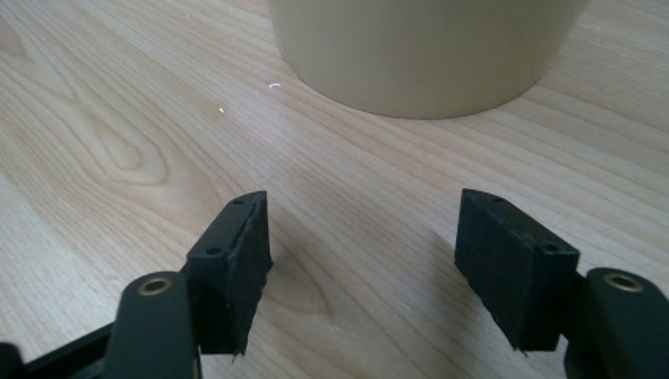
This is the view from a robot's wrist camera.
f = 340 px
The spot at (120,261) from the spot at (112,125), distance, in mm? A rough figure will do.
63 mm.

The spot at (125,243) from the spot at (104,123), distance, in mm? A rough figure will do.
60 mm.

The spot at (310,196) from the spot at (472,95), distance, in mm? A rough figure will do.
72 mm.

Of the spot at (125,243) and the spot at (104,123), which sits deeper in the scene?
The spot at (104,123).

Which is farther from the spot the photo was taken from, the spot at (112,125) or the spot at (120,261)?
The spot at (112,125).

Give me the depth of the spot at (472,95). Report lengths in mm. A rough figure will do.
129 mm.

